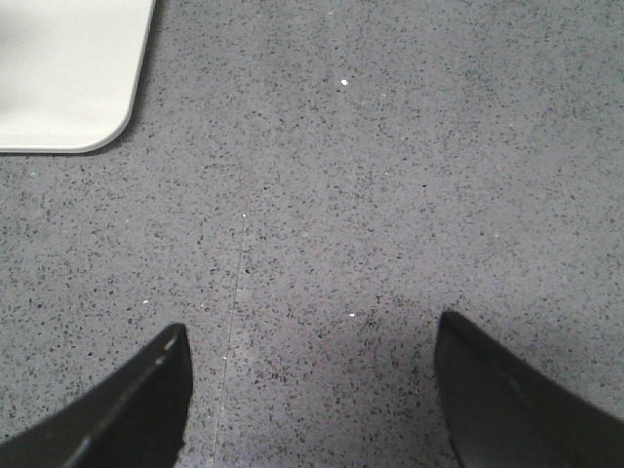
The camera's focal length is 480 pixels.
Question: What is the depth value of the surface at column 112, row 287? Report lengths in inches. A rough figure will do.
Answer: 12 in.

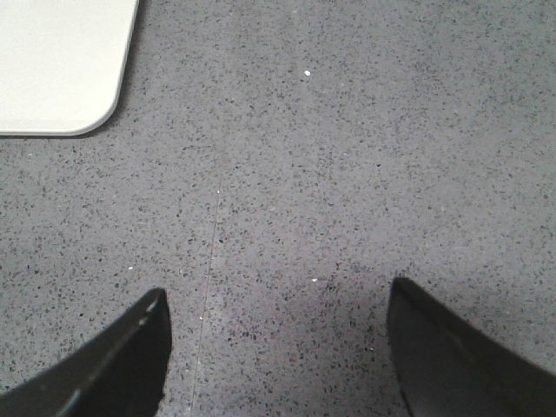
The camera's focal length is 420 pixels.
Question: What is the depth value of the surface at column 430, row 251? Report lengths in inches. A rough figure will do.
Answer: 11 in.

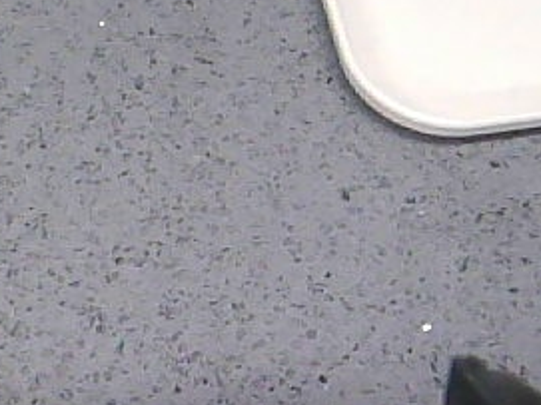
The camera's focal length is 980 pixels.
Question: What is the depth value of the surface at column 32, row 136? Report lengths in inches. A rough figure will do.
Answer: 12 in.

